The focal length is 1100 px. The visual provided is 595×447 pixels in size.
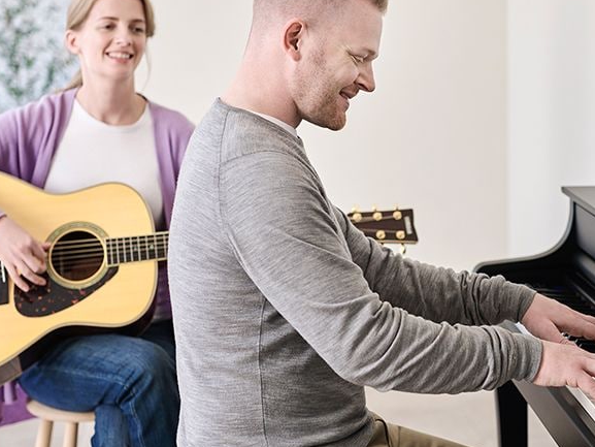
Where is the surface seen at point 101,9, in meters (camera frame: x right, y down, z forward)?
(-0.46, -0.51, 2.59)

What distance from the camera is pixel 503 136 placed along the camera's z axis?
4.14 m

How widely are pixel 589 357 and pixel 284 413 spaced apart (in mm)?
424

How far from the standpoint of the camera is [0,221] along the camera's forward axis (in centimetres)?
233

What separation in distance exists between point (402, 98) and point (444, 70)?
19cm

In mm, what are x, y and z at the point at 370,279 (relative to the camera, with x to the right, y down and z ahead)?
(123, 94, 1847)

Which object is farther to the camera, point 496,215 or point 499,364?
point 496,215

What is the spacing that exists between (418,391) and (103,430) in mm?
894

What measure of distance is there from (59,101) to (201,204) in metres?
1.20

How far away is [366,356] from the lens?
1.43 metres

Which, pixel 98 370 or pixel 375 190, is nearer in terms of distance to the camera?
pixel 98 370

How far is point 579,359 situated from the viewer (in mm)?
1483

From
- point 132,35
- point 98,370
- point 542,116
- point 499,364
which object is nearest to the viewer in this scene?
point 499,364

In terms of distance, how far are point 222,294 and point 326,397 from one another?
0.22m

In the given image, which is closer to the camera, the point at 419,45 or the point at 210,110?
the point at 210,110

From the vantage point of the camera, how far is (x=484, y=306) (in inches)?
71.9

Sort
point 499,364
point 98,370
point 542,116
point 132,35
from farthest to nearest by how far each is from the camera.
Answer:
point 542,116, point 132,35, point 98,370, point 499,364

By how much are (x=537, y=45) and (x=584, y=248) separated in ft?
5.67

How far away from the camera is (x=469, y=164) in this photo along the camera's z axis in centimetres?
415

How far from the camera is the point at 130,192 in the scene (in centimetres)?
243

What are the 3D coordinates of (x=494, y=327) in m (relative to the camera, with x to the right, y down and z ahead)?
(0.27, 0.14, 1.49)

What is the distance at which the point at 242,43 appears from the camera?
4092mm

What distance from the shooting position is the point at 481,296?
6.00ft
